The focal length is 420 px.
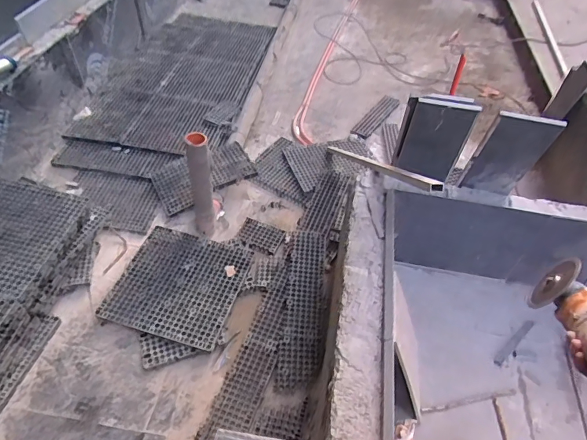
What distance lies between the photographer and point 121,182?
6.985 ft

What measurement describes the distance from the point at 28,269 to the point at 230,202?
897 millimetres

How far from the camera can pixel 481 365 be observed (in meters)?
1.443

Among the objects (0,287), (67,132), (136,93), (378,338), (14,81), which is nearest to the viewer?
(378,338)

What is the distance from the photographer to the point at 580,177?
1.849m

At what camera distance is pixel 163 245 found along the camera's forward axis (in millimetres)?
1864

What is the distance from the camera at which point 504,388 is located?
54.54 inches

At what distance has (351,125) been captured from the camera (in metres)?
2.582

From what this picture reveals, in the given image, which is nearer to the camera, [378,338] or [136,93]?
[378,338]

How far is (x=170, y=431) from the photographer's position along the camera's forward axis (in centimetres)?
142.3

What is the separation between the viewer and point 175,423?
1.437 m

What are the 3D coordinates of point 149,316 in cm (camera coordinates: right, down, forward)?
(-55.9, 37.5, 165.1)

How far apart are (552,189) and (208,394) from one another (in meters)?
1.773

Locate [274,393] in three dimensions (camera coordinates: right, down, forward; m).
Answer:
(-0.068, 0.616, 1.507)

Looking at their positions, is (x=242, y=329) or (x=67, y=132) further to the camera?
(x=67, y=132)

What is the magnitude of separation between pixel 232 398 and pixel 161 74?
2061 millimetres

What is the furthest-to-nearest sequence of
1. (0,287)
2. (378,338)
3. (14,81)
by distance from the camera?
1. (14,81)
2. (0,287)
3. (378,338)

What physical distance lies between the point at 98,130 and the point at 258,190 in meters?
0.951

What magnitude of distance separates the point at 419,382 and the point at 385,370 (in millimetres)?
388

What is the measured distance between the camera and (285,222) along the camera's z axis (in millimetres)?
2079

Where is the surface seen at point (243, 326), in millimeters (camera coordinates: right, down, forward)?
(-197, 421, 1679)

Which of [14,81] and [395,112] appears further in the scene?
[395,112]

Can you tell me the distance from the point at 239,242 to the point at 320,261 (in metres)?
0.376
